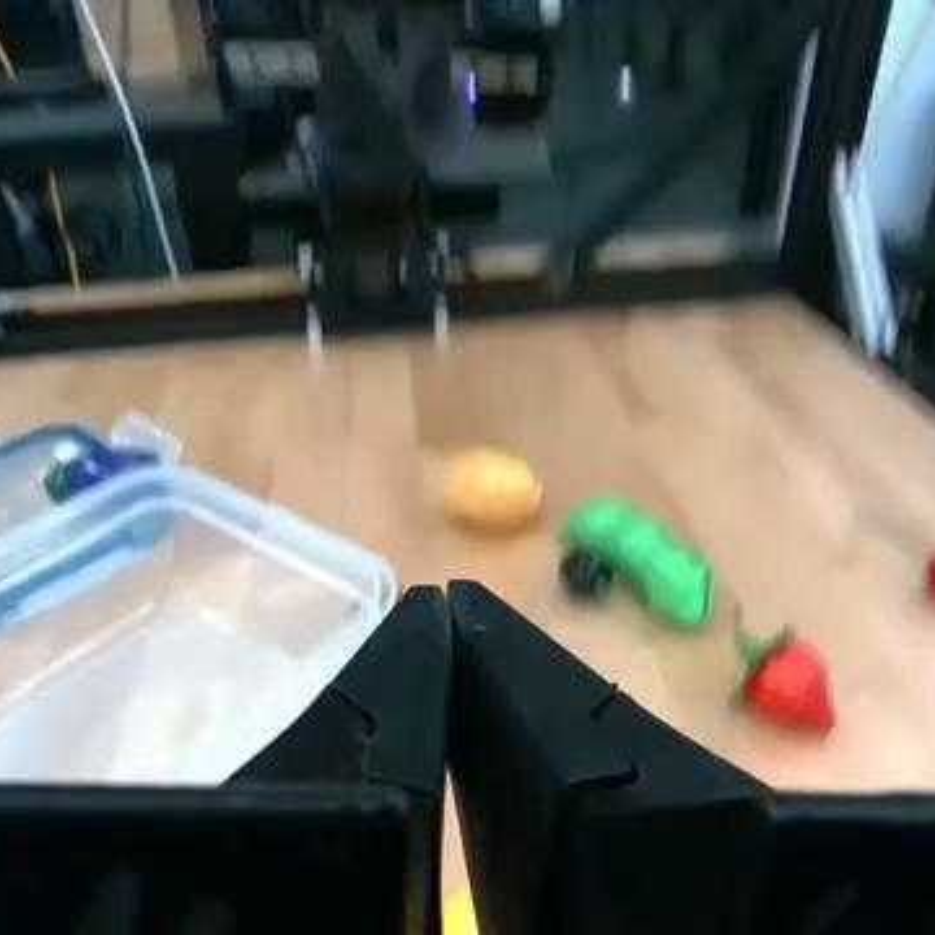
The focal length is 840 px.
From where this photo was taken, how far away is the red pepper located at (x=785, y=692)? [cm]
32.1 centimeters

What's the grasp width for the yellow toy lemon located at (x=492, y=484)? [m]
0.054 meters

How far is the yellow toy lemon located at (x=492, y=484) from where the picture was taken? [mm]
444 millimeters

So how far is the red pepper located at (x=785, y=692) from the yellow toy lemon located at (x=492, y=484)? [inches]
6.9 inches

